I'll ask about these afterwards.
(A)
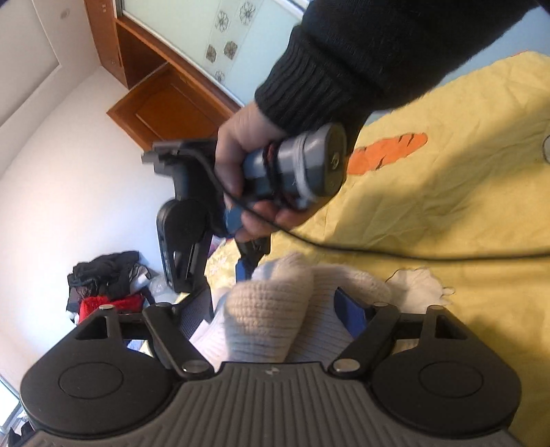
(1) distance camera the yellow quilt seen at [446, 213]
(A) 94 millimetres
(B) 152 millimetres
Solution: B
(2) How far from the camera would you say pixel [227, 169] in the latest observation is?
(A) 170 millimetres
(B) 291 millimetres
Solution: A
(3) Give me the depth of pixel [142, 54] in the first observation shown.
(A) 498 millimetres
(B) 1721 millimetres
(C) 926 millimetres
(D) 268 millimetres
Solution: B
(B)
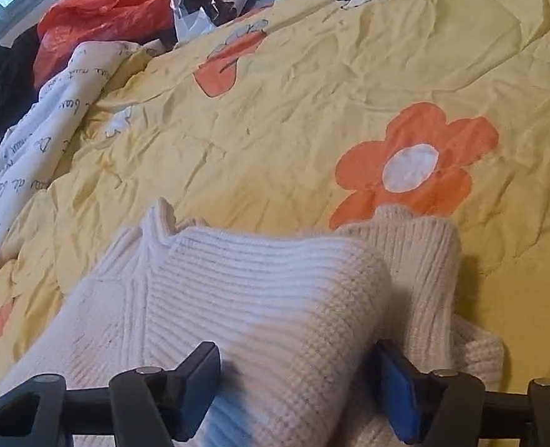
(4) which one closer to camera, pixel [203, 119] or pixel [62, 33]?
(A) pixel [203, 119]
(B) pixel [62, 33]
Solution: A
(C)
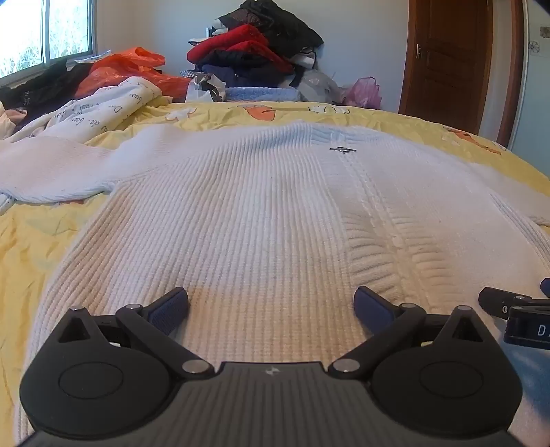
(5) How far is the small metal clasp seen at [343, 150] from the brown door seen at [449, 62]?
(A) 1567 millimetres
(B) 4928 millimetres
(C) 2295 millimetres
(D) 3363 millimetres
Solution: C
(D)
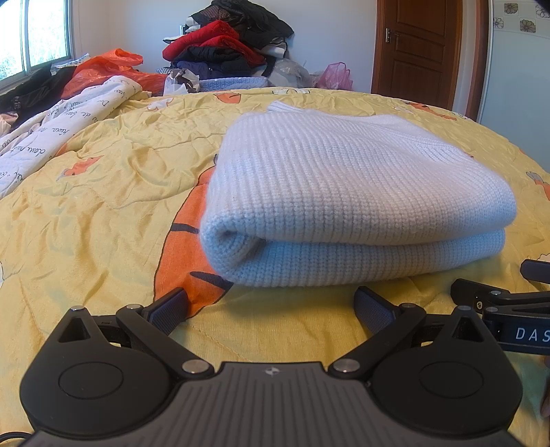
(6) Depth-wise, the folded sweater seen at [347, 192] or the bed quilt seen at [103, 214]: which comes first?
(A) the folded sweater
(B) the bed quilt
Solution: A
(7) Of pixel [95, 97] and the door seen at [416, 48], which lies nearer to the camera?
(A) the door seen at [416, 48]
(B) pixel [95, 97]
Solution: B
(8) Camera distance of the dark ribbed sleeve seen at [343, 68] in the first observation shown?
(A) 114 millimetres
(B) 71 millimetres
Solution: A
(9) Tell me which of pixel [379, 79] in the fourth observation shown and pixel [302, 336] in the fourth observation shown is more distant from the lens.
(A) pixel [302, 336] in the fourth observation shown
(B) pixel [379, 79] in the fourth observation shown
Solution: B
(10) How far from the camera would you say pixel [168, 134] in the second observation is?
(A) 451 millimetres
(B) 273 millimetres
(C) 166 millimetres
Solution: A
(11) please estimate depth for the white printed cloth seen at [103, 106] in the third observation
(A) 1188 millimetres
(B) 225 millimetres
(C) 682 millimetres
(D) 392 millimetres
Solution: D
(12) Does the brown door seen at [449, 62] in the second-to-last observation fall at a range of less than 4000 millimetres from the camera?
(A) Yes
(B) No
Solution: A
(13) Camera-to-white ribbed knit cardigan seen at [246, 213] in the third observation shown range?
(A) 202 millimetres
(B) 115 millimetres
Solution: A
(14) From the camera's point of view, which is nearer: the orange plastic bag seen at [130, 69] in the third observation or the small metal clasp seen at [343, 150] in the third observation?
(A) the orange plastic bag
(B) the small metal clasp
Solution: B
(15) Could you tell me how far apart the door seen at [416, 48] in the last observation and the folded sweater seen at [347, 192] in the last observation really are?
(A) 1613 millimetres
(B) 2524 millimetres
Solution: B
